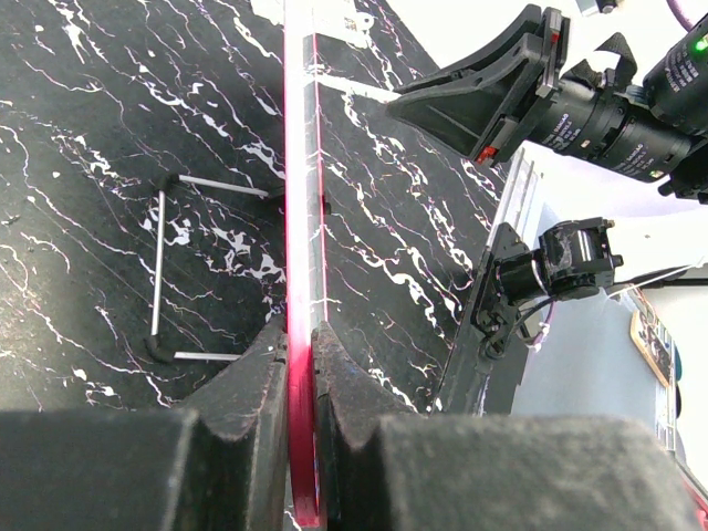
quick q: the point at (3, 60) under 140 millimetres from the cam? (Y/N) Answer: N
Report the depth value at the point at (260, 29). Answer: 516 millimetres
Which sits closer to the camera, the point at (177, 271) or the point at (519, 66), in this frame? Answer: the point at (519, 66)
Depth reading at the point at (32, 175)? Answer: 318 millimetres
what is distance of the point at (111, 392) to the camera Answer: 313 millimetres
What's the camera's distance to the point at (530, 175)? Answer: 854 millimetres
